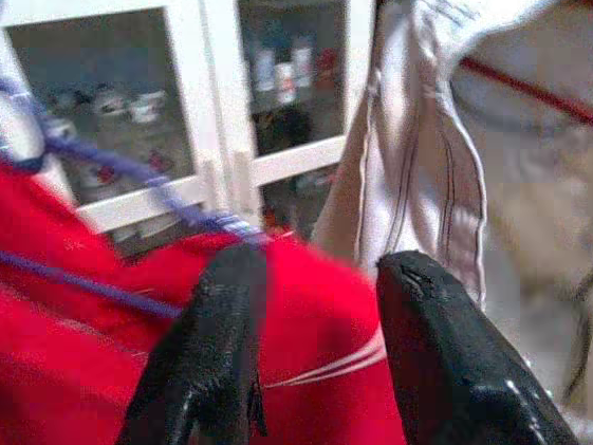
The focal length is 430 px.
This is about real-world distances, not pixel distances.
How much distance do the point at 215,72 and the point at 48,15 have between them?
10.38 inches

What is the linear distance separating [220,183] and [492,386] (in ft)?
2.749

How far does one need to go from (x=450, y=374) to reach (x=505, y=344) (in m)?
0.011

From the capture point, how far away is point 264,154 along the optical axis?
945 millimetres

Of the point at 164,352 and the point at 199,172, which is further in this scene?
the point at 199,172

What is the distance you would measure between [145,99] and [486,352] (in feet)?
2.746

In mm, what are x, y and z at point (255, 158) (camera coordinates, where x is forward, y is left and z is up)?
(923, 88, 137)

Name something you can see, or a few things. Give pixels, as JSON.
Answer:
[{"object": "blue hanger", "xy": [106, 161]}]

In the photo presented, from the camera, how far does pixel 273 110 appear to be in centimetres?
91.4

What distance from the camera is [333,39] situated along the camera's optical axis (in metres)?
0.879

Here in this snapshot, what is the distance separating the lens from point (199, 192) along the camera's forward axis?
85.9 cm

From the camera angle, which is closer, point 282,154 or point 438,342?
point 438,342

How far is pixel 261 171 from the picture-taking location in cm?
93.9

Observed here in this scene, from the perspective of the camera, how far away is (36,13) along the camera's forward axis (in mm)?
581

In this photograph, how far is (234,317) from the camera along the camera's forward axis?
70 mm

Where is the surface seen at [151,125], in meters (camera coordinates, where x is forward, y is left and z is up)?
(0.824, 0.278, 0.186)

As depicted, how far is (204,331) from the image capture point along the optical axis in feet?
0.219
